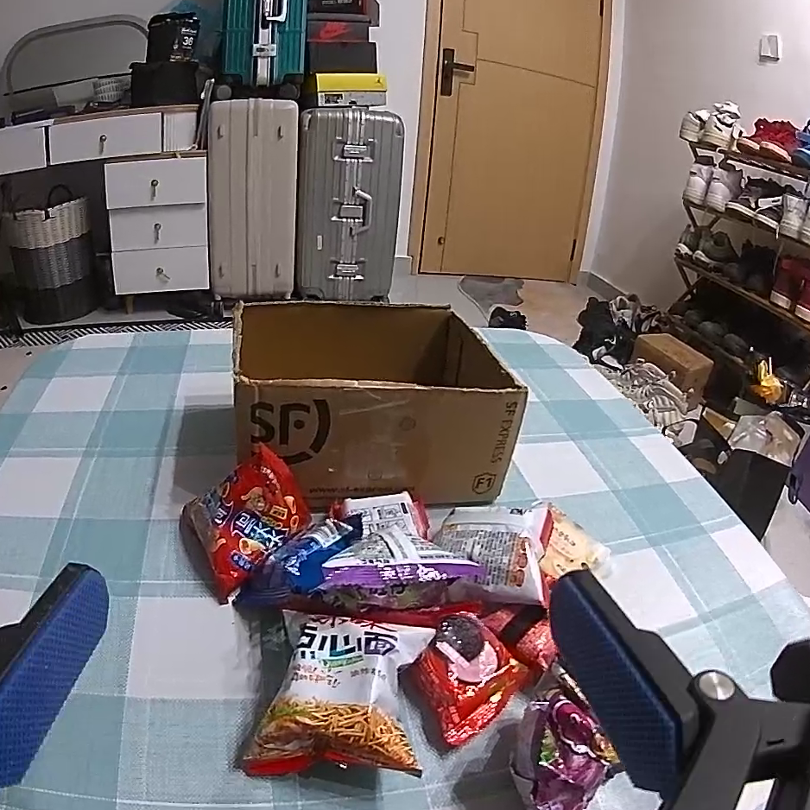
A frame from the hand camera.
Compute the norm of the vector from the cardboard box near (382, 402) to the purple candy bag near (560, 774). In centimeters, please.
28.5 centimeters

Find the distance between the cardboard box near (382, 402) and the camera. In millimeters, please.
404 millimeters

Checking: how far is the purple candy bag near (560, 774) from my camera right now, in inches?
8.3 inches

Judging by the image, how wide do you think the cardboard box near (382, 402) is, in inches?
9.2 inches

